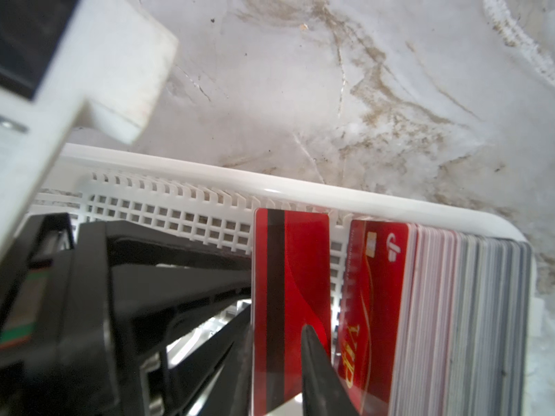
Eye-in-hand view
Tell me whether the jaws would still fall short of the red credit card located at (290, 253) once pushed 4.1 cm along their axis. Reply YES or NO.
NO
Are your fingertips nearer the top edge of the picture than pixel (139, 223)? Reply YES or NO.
NO
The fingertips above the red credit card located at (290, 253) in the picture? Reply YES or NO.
NO
